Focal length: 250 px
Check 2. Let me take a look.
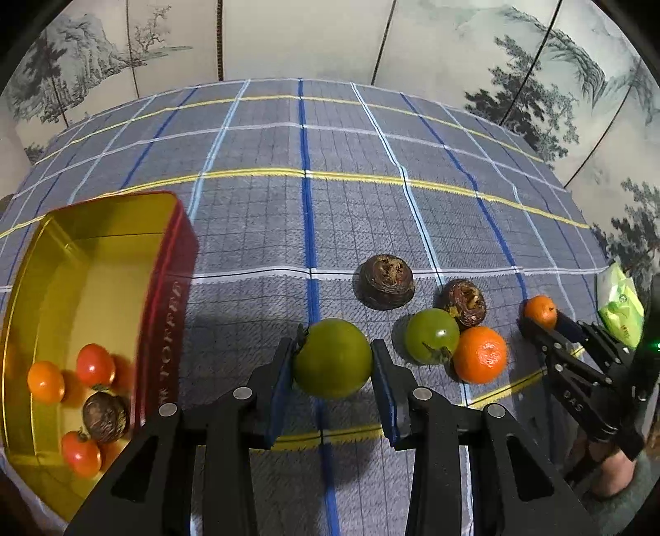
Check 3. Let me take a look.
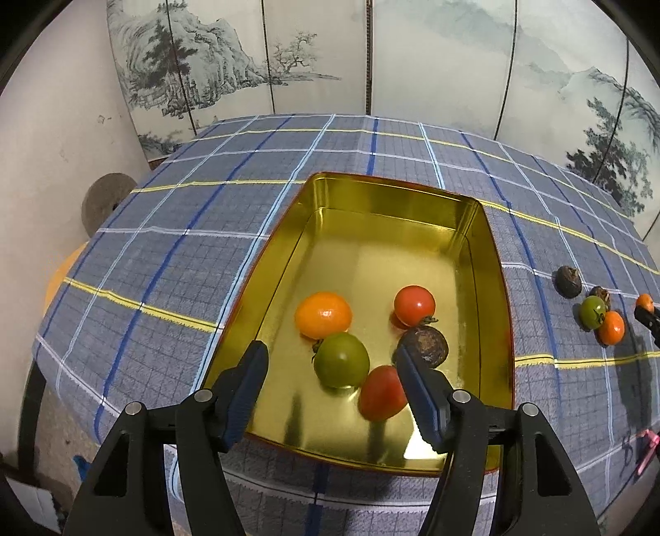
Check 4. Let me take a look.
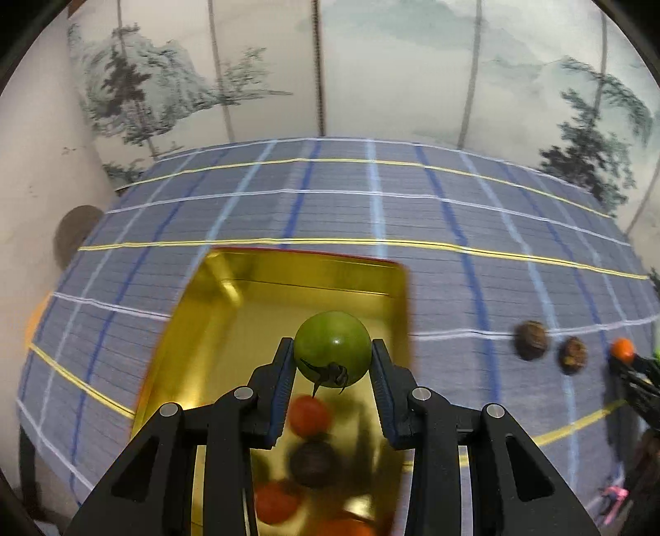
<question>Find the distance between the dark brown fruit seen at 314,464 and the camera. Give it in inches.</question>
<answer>5.0 inches</answer>
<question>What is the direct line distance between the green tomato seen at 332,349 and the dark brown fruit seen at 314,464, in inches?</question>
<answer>3.6 inches</answer>
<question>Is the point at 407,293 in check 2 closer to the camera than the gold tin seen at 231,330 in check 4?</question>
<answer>Yes</answer>
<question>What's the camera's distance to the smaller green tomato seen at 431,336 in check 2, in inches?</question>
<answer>5.4 inches</answer>
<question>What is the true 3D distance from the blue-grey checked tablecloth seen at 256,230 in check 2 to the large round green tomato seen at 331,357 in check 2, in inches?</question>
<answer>5.1 inches</answer>
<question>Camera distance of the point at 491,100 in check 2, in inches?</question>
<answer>22.9 inches</answer>
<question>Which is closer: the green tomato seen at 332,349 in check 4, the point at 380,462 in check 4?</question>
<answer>The green tomato seen at 332,349 in check 4</answer>
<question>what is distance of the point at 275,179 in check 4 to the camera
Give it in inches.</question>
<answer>14.9 inches</answer>
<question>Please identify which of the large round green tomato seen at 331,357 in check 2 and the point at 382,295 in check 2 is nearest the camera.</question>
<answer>The large round green tomato seen at 331,357 in check 2</answer>
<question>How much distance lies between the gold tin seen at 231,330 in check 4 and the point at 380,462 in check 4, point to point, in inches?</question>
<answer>6.5 inches</answer>
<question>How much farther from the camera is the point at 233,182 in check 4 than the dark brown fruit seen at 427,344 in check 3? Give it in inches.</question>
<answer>8.9 inches</answer>
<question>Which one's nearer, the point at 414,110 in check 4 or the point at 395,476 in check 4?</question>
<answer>The point at 395,476 in check 4</answer>
